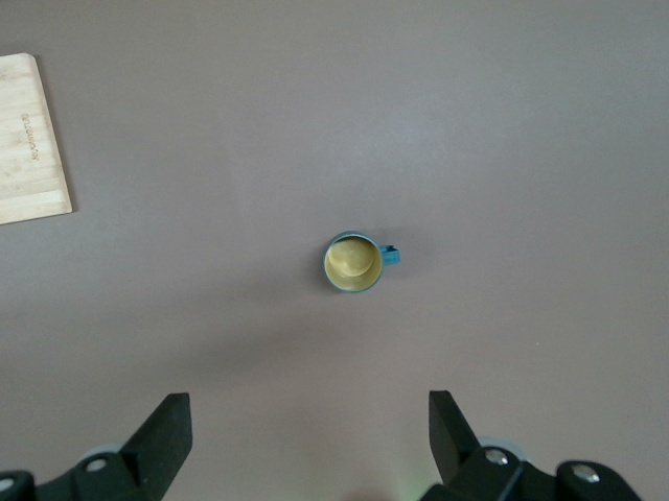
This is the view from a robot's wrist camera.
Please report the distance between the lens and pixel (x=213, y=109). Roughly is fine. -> About 61 centimeters
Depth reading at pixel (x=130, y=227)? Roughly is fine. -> About 64 centimeters
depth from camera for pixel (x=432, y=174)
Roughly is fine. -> About 62 centimeters
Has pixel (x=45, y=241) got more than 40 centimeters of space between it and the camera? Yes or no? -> Yes
